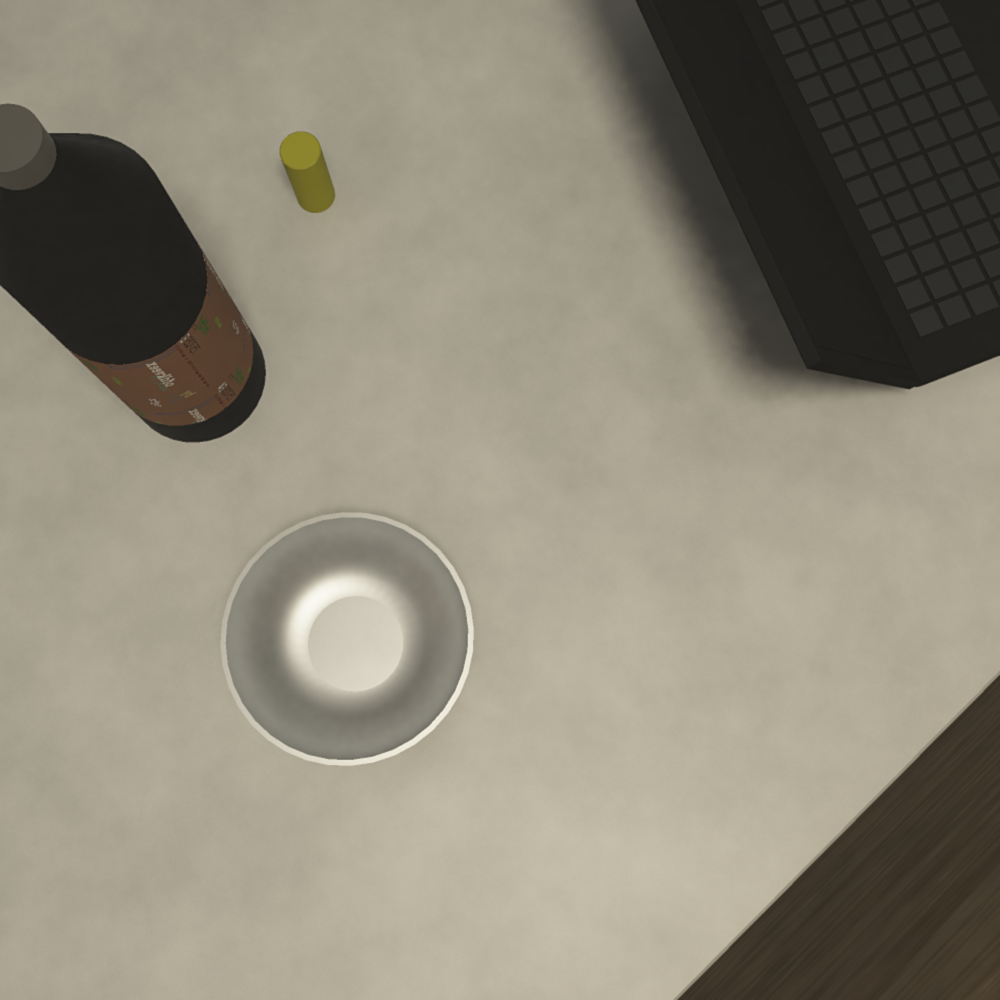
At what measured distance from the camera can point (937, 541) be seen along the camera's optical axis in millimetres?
791

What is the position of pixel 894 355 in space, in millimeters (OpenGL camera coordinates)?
(235, 86, -773)

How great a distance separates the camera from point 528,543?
0.796 metres

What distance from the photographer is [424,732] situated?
73.1 cm

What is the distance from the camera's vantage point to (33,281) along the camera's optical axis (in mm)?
575

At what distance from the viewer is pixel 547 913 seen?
749 mm

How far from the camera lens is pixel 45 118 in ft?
2.833

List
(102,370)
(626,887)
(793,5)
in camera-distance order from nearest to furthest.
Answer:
(102,370) → (626,887) → (793,5)

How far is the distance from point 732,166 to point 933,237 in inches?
8.73

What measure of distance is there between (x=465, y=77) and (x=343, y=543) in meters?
0.327

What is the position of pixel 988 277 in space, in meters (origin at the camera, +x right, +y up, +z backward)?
(0.307, 0.140, -0.814)

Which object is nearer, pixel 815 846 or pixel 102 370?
pixel 102 370

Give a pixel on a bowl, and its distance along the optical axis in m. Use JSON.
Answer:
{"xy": [347, 638], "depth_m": 0.782}

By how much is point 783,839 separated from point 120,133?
2.022 feet

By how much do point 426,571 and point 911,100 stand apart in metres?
0.438

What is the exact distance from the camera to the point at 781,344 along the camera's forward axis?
82.0cm

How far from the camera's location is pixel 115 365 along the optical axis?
2.176 feet

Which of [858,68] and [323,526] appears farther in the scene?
[858,68]
